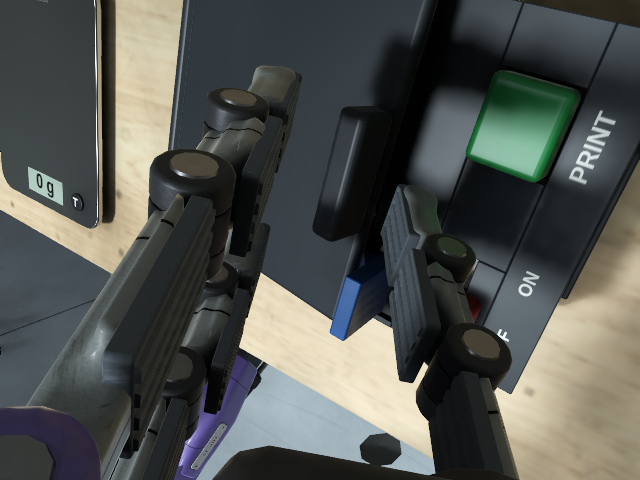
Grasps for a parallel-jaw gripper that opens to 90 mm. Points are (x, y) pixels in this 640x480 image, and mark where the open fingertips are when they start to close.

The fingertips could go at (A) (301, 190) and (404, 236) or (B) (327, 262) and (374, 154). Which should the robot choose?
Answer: A

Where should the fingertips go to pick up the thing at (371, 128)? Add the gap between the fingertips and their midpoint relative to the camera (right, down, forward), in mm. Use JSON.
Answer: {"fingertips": [[326, 157], [398, 189]], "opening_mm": 35, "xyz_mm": [15, -25, 194]}

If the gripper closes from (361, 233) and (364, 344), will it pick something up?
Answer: No

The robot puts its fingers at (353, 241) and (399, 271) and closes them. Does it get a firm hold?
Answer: No

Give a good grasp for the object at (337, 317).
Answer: [[331, 284], [391, 318]]

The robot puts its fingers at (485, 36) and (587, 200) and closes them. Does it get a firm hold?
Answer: Yes

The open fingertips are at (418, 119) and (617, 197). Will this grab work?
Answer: No

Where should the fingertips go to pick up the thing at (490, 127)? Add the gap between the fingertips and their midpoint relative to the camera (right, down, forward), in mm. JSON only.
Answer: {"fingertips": [[455, 104], [598, 148]], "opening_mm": 51, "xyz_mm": [71, -40, 179]}

